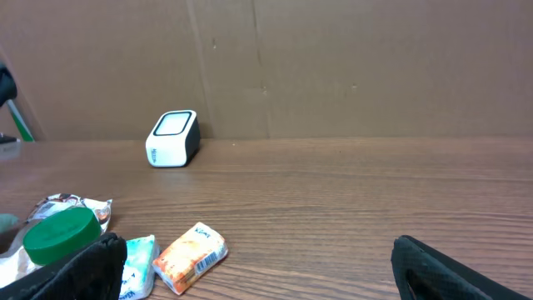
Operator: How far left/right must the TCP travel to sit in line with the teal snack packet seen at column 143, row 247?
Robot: 14.7 cm left.
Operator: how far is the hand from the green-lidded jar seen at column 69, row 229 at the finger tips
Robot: The green-lidded jar seen at column 69, row 229 is 28.4 cm away.
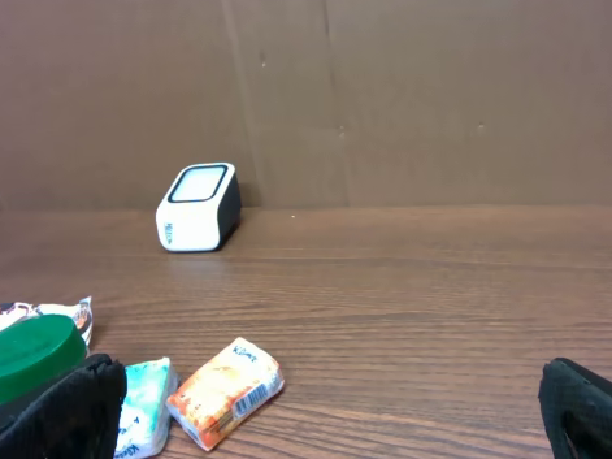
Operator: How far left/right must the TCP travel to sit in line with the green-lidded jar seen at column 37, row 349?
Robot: 20.7 cm left.
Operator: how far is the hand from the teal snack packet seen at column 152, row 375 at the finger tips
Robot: The teal snack packet seen at column 152, row 375 is 28.6 cm away.
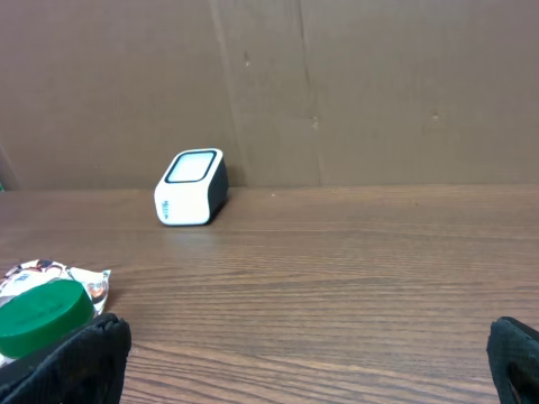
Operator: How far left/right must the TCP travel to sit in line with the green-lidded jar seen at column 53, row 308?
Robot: 20.8 cm left.
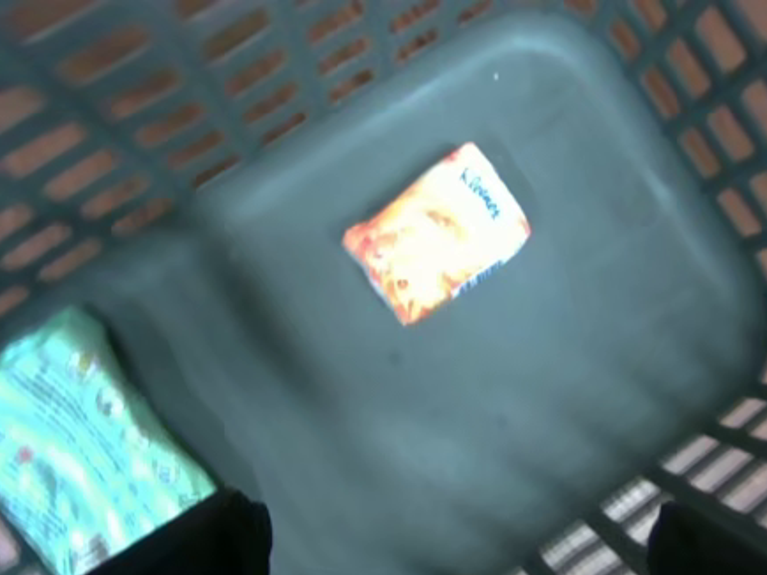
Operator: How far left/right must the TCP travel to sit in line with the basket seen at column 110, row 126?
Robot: 11.4 cm left.
